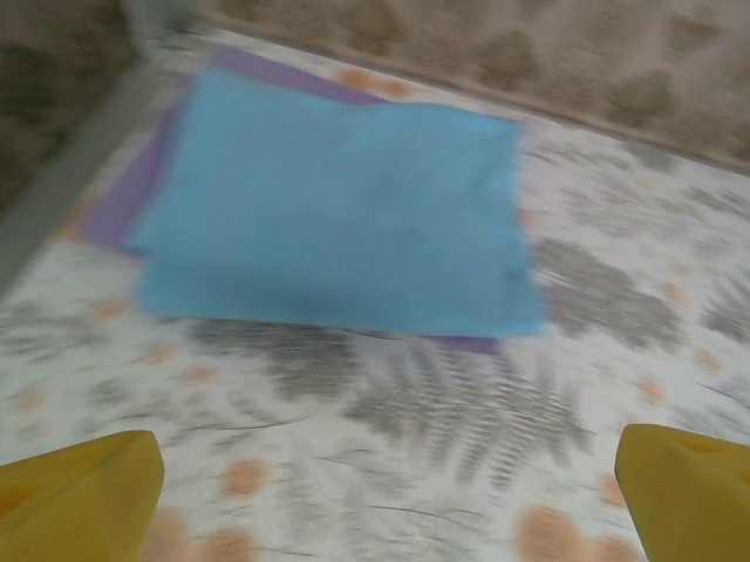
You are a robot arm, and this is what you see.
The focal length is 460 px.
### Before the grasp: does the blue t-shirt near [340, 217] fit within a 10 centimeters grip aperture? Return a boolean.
false

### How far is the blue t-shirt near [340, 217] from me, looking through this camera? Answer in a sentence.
Measured from the camera, the blue t-shirt near [340, 217] is 30.1 centimeters away.

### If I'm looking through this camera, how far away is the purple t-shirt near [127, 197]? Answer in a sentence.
Looking through the camera, the purple t-shirt near [127, 197] is about 30.8 centimeters away.

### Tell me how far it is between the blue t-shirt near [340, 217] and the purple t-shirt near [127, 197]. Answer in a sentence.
The 3D distance between the blue t-shirt near [340, 217] and the purple t-shirt near [127, 197] comes to 14.7 centimeters.

